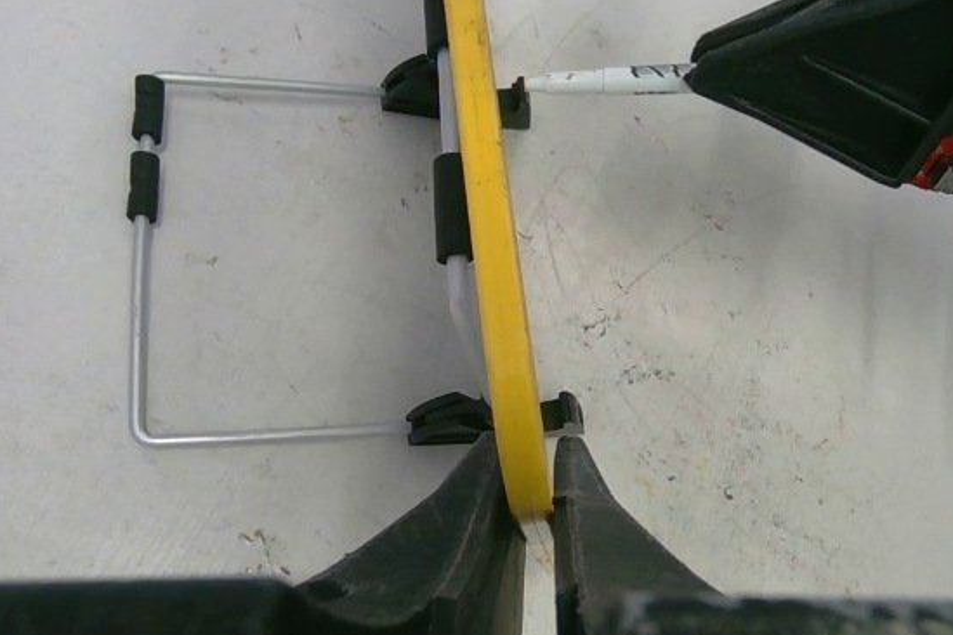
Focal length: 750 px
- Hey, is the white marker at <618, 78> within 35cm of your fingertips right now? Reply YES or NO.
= YES
